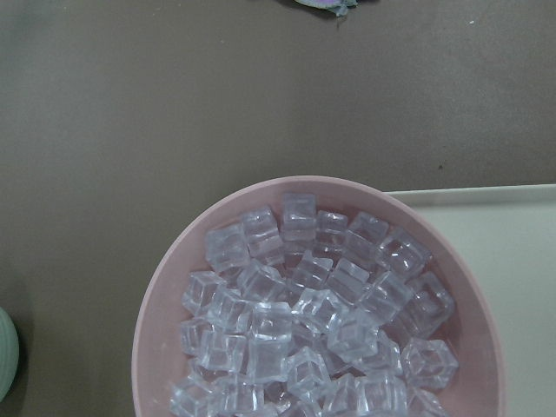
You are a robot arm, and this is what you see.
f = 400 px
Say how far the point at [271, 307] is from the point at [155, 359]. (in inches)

3.1

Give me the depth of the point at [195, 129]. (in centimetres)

39.1

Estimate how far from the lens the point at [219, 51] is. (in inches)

15.8

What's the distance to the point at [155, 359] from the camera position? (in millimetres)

254

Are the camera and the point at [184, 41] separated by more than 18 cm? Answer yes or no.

yes

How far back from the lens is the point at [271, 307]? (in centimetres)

26.5

